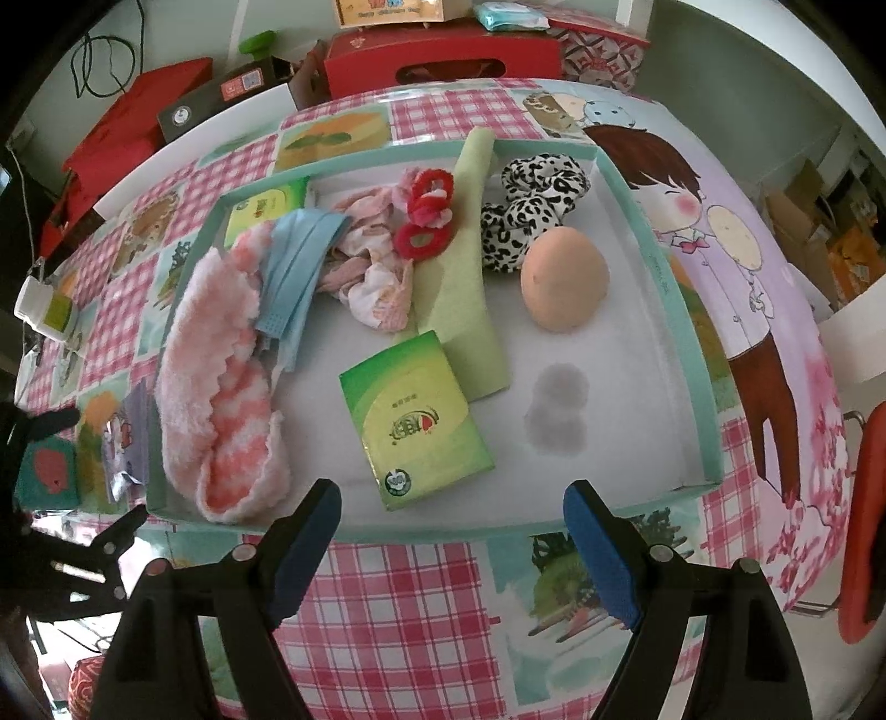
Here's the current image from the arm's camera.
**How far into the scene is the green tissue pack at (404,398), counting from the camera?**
13.3 cm

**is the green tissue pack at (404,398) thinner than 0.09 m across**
yes

